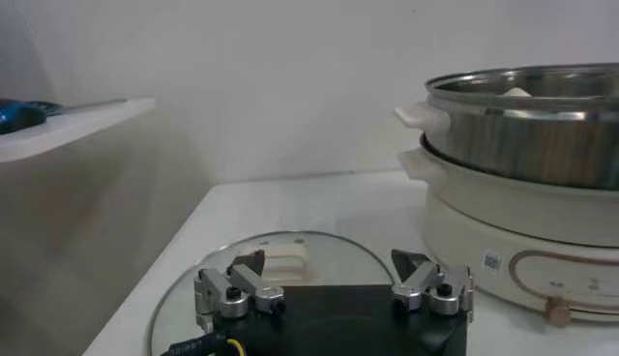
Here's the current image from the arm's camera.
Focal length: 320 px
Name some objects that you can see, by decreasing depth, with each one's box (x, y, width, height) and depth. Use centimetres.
- blue object: [0, 99, 47, 35]; 36.7 cm
- white shelf: [0, 99, 156, 64]; 36.2 cm
- glass pot lid: [147, 231, 247, 125]; 35.7 cm
- white electric cooker: [399, 145, 220, 180]; 28.6 cm
- stainless steel steamer pot: [396, 63, 223, 128]; 24.9 cm

